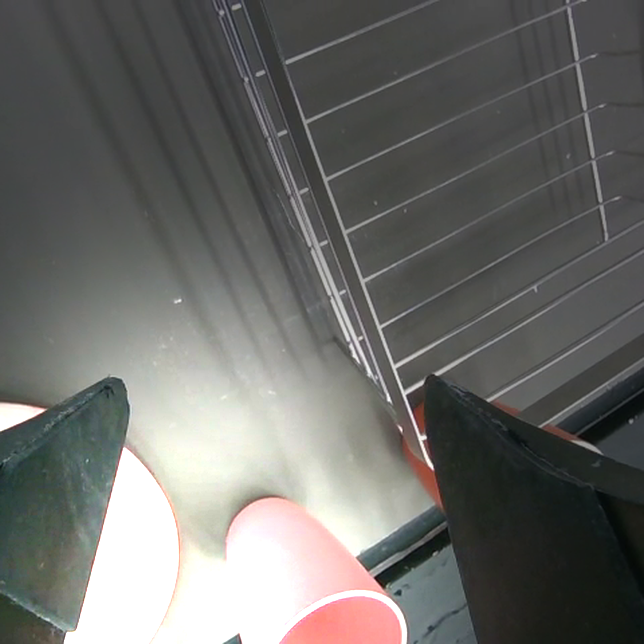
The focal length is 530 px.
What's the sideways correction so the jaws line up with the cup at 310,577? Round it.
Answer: 2 cm right.
